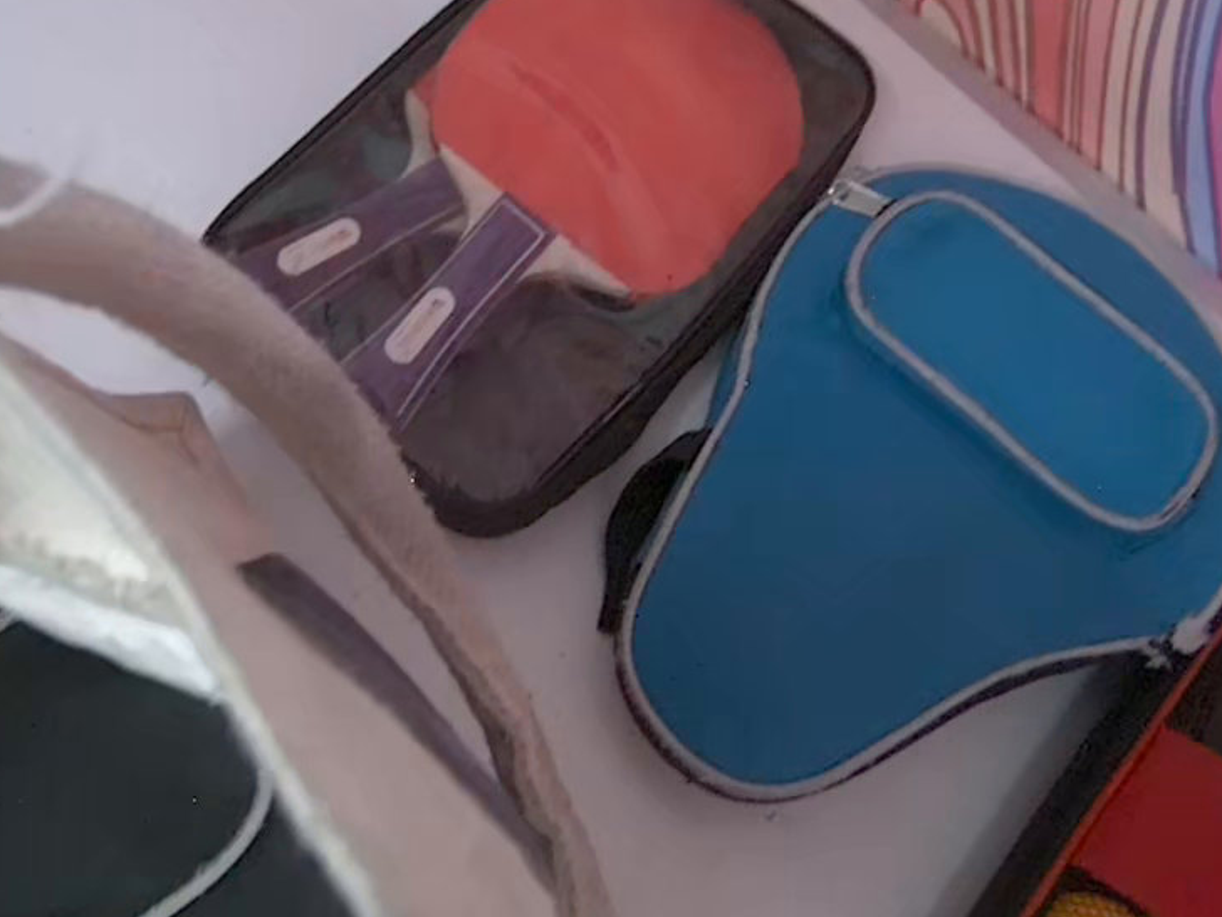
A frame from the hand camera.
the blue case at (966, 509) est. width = 7.4 in.
